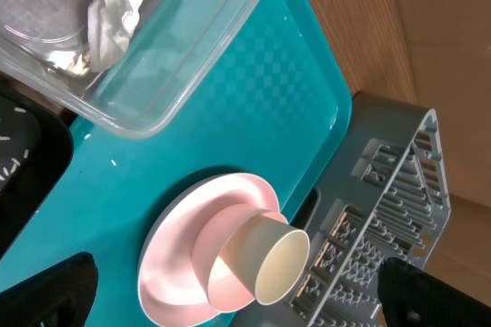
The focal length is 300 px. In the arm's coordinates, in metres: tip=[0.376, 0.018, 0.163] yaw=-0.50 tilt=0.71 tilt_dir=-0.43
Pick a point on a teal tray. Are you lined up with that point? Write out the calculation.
Teal tray: pixel (259, 123)
Where the gripper would land if it went straight down: (85, 137)
Gap right in the image ≈ 0.178 m
Gap up in the image ≈ -0.023 m (measured parallel to the ground, though from here the point appears above the landing spot)
Image right, in the arm's axes = (cos(yaw), sin(yaw)) = (cos(-0.50), sin(-0.50)) = (0.878, -0.479)
Image up, in the arm's axes = (-sin(yaw), cos(yaw)) = (0.479, 0.878)
Move = gap right × image right + gap up × image up = 0.178 × (0.878, -0.479) + (-0.023) × (0.479, 0.878) = (0.145, -0.105) m
Target = tip + move = (0.376, 0.018) + (0.145, -0.105) = (0.521, -0.087) m
Distance to move = √(0.145² + (-0.105)²) = 0.179 m
Lined up (within 0.02 m)? 0.179 ≥ 0.02, so no
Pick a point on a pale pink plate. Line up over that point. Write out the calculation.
Pale pink plate: pixel (170, 291)
Where the gripper would land if it went straight down: (85, 137)
Gap right in the image ≈ 0.051 m
Gap up in the image ≈ -0.185 m
Image right, in the arm's axes = (cos(yaw), sin(yaw)) = (cos(-0.50), sin(-0.50)) = (0.878, -0.479)
Image up, in the arm's axes = (-sin(yaw), cos(yaw)) = (0.479, 0.878)
Move = gap right × image right + gap up × image up = 0.051 × (0.878, -0.479) + (-0.185) × (0.479, 0.878) = (-0.044, -0.187) m
Target = tip + move = (0.376, 0.018) + (-0.044, -0.187) = (0.332, -0.169) m
Distance to move = √((-0.044)² + (-0.187)²) = 0.192 m
Lined up to begin with (within 0.02 m)? 0.192 ≥ 0.02, so no
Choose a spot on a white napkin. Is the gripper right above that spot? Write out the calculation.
White napkin: pixel (114, 14)
Where the gripper would land if it went straight down: (85, 137)
Gap right in the image ≈ 0.020 m
Gap up in the image ≈ 0.079 m
Image right, in the arm's axes = (cos(yaw), sin(yaw)) = (cos(-0.50), sin(-0.50)) = (0.878, -0.479)
Image up, in the arm's axes = (-sin(yaw), cos(yaw)) = (0.479, 0.878)
Move = gap right × image right + gap up × image up = 0.020 × (0.878, -0.479) + 0.079 × (0.479, 0.878) = (0.055, 0.060) m
Target = tip + move = (0.376, 0.018) + (0.055, 0.060) = (0.431, 0.078) m
Distance to move = √(0.055² + 0.060²) = 0.081 m
Lined up (within 0.02 m)? 0.081 ≥ 0.02, so no
